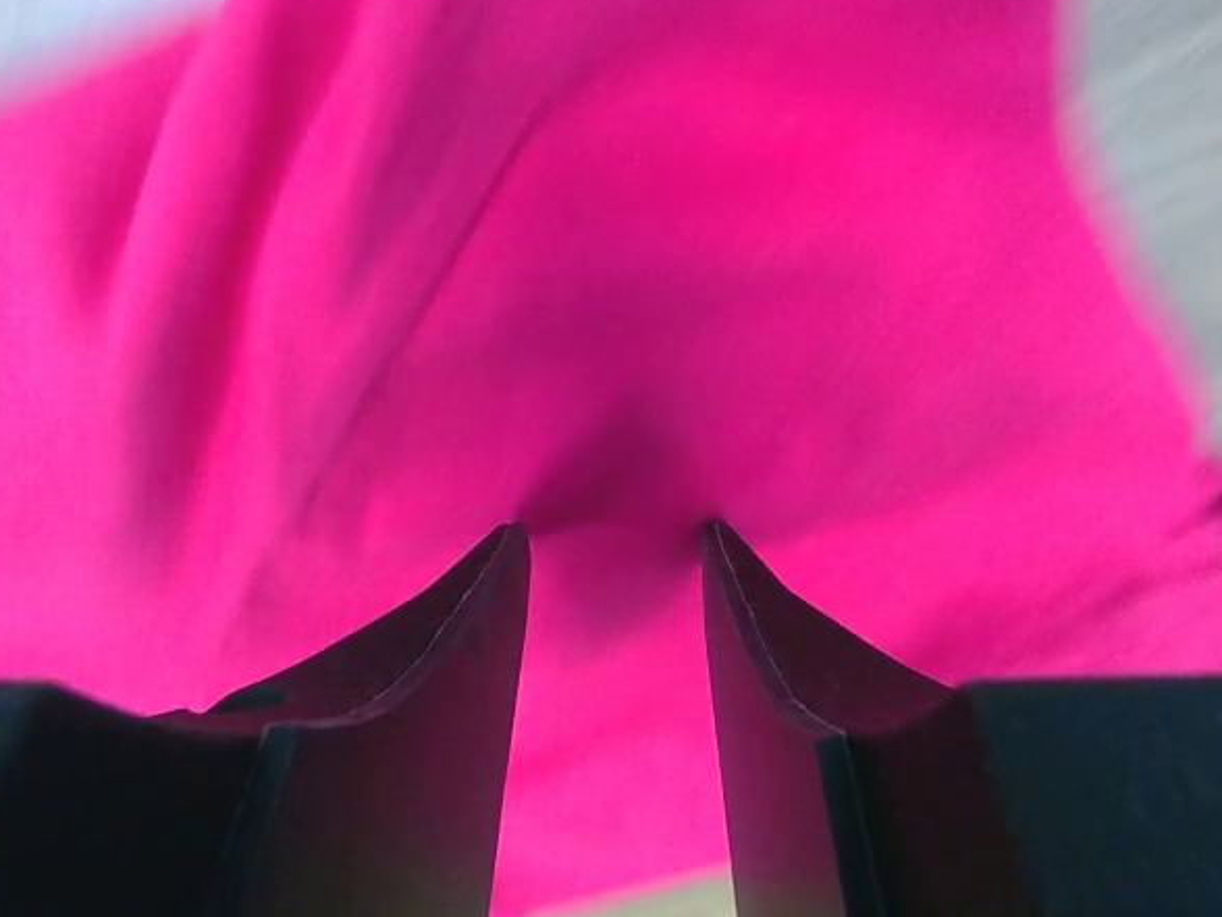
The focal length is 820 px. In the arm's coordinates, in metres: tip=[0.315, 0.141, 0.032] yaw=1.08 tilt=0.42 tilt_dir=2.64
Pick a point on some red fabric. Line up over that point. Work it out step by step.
Red fabric: pixel (614, 242)
Going straight down, the gripper lands at: (614, 508)
Gap right in the image ~ 0.002 m
Gap up in the image ~ 0.052 m
Image right, in the arm's axes = (cos(yaw), sin(yaw)) = (cos(1.08), sin(1.08)) = (0.471, 0.882)
Image up, in the arm's axes = (-sin(yaw), cos(yaw)) = (-0.882, 0.471)
Move = gap right * image right + gap up * image up = 0.002 * (0.471, 0.882) + 0.052 * (-0.882, 0.471) = (-0.045, 0.026) m
Target = tip + move = (0.315, 0.141) + (-0.045, 0.026) = (0.270, 0.167) m
Length of the move = sqrt((-0.045)**2 + 0.026**2) = 0.052 m
Lined up already (within 0.02 m)? 0.052 >= 0.02, so no
